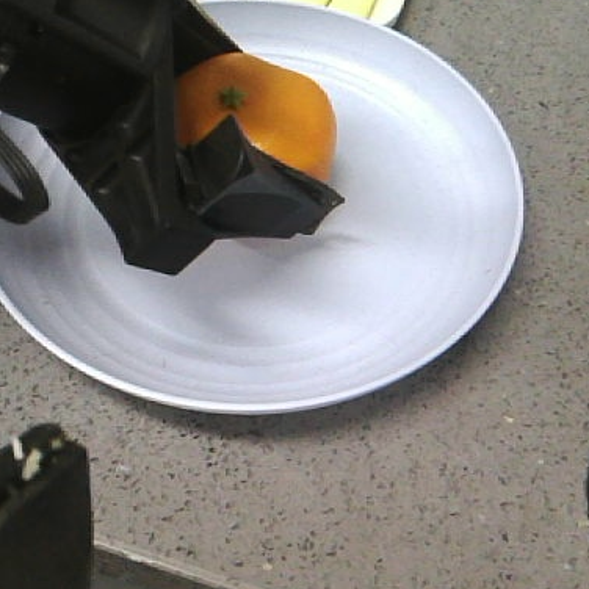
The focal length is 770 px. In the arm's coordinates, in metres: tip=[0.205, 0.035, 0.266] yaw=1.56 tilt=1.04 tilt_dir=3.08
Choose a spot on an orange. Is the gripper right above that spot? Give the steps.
Orange: at (279, 116)
Spot straight below the gripper: below the image
Gap right in the image ≈ -0.012 m
Gap up in the image ≈ 0.181 m
Image right, in the arm's axes = (cos(yaw), sin(yaw)) = (cos(1.56), sin(1.56)) = (0.011, 1.000)
Image up, in the arm's axes = (-sin(yaw), cos(yaw)) = (-1.000, 0.011)
Move = gap right × image right + gap up × image up = -0.012 × (0.011, 1.000) + 0.181 × (-1.000, 0.011) = (-0.181, -0.010) m
Goal = tip + move = (0.205, 0.035) + (-0.181, -0.010) = (0.024, 0.025) m
Length of the move = √((-0.181)² + (-0.010)²) = 0.181 m
Lined up (within 0.02 m)? 0.181 ≥ 0.02, so no
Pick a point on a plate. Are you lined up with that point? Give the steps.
Plate: at (403, 265)
Spot straight below the gripper: below the image
Gap right in the image ≈ 0.041 m
Gap up in the image ≈ 0.156 m
Image right, in the arm's axes = (cos(yaw), sin(yaw)) = (cos(1.56), sin(1.56)) = (0.011, 1.000)
Image up, in the arm's axes = (-sin(yaw), cos(yaw)) = (-1.000, 0.011)
Move = gap right × image right + gap up × image up = 0.041 × (0.011, 1.000) + 0.156 × (-1.000, 0.011) = (-0.156, 0.043) m
Goal = tip + move = (0.205, 0.035) + (-0.156, 0.043) = (0.049, 0.078) m
Length of the move = √((-0.156)² + 0.043²) = 0.162 m
Lined up (within 0.02 m)? 0.162 ≥ 0.02, so no
